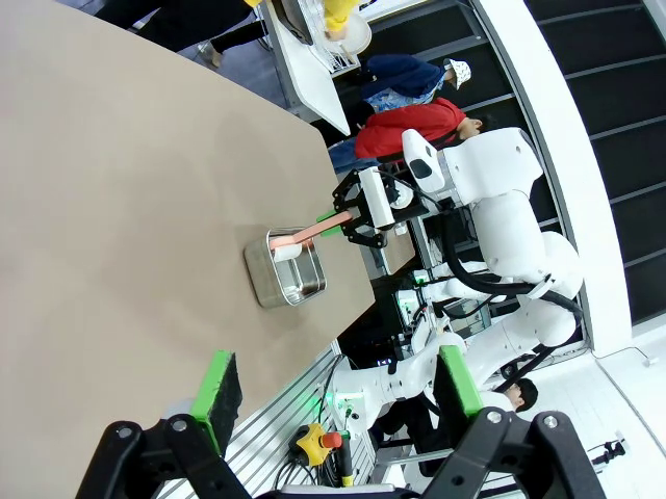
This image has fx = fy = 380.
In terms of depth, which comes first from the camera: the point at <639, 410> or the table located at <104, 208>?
The table located at <104, 208> is closest.
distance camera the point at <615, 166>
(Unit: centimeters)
Its depth is about 338.8 cm.
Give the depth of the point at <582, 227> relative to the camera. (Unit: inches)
Estimated at 142.5 in.
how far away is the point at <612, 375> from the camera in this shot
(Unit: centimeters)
Its depth is about 332.2 cm.
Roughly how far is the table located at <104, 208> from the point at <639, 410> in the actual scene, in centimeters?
Estimated: 428.5 cm.
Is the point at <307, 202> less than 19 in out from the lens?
no
